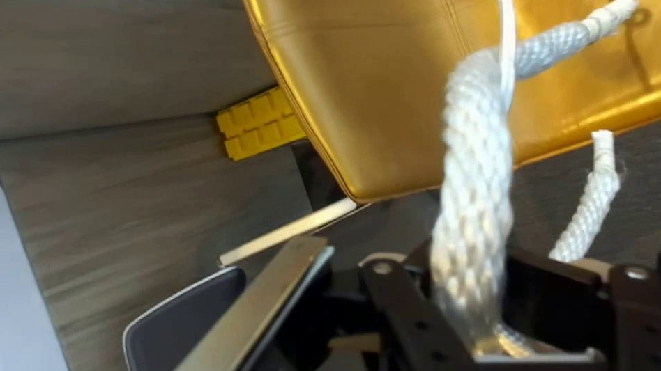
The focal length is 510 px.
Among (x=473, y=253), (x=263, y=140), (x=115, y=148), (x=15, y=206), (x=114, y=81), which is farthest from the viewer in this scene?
(x=263, y=140)

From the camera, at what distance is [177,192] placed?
135.3cm

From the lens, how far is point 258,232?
152.7cm

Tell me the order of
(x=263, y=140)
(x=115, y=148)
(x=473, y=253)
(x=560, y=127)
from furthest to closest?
(x=263, y=140)
(x=115, y=148)
(x=560, y=127)
(x=473, y=253)

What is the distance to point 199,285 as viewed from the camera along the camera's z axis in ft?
3.422

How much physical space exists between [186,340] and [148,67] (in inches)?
20.61

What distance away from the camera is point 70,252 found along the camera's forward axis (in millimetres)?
1125

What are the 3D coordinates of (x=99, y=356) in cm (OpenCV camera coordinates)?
(-48.6, 36.3, 111.4)

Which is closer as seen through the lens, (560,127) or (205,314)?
(560,127)

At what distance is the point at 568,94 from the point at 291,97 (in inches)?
12.64

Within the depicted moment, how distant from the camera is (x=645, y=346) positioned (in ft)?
0.276

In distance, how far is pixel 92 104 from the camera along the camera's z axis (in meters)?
1.025

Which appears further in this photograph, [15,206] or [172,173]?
[172,173]

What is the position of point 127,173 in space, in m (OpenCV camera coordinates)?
(-0.482, -0.028, 1.258)

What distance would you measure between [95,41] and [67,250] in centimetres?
57.4

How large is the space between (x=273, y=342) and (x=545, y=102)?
1.810 ft

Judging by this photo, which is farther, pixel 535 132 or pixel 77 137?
pixel 77 137

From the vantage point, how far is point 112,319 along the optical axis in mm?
1150

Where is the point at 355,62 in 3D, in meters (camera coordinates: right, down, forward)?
(0.026, -0.122, 0.508)

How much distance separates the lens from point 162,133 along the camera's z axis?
1.357m

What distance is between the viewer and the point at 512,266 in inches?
5.49

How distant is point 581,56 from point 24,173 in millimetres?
1062

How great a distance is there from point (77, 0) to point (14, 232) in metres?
0.653
